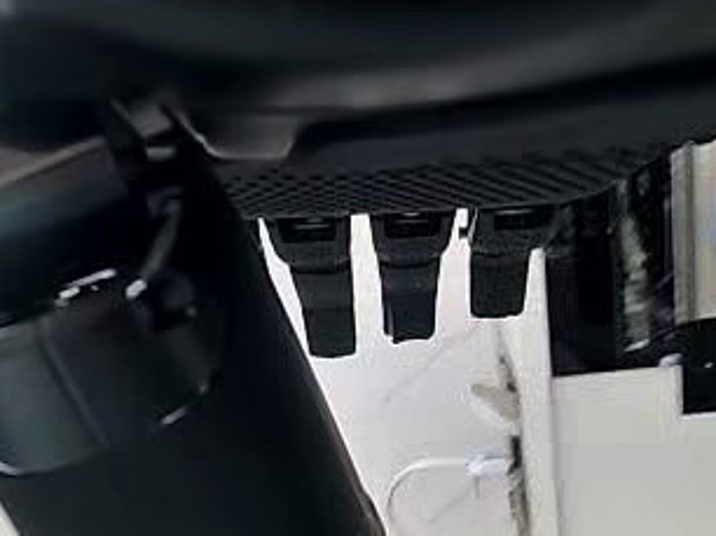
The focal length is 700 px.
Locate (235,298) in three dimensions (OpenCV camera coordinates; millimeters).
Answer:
(-12, 3, 69)

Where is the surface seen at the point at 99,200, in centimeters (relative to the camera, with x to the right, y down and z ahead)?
(-2.2, -0.6, 6.1)

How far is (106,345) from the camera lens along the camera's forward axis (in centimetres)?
6.0

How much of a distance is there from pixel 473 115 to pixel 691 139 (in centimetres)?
2.1

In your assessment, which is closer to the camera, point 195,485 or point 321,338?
point 195,485

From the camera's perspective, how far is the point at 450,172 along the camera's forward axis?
77 mm

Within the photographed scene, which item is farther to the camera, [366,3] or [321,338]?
[321,338]

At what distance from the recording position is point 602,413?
1180 millimetres

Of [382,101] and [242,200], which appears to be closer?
[382,101]

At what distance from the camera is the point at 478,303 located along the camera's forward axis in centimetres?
19.4

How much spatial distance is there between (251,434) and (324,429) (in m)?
0.012

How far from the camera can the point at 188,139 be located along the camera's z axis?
6.6 cm

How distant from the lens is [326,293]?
0.163m

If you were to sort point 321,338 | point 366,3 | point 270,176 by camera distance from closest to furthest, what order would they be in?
point 366,3 → point 270,176 → point 321,338

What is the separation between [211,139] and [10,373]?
0.026 meters

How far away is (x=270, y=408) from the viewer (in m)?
0.070

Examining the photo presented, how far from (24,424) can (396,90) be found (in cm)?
4.2

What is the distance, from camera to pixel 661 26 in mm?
54

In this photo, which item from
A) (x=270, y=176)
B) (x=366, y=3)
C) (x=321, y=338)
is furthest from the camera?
(x=321, y=338)

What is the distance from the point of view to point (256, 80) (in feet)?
0.182

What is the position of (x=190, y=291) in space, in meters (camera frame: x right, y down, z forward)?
(-0.015, 0.002, 0.065)
